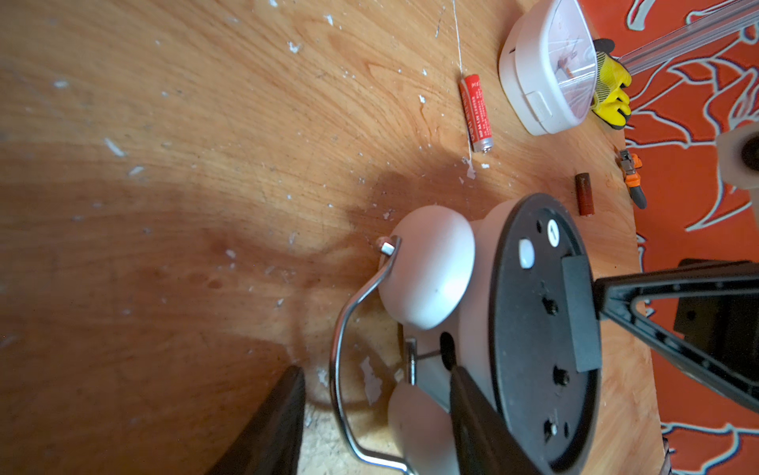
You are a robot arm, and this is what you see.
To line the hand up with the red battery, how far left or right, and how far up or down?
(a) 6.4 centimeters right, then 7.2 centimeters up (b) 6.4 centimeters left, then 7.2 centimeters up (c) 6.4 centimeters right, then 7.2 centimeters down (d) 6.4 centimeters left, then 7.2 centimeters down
a
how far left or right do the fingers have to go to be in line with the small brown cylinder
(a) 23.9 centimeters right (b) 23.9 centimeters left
a
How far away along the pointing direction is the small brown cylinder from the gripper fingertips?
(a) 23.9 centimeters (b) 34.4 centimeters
a
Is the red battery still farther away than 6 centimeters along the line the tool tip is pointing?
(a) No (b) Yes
b
